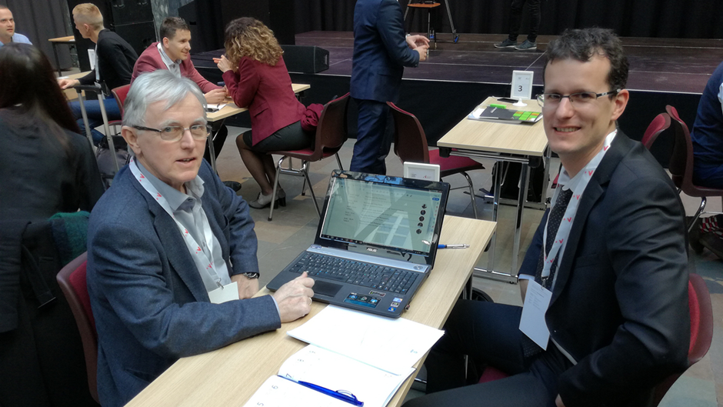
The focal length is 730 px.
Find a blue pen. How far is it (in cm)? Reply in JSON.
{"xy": [331, 392], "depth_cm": 130.6}
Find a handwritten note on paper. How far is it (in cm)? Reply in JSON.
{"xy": [370, 338], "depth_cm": 144.8}
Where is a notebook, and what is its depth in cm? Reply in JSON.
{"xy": [373, 242], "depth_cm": 172.9}
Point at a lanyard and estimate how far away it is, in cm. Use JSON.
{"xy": [572, 207], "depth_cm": 153.4}
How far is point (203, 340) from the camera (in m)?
1.43
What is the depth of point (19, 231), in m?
1.73
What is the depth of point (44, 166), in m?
2.18
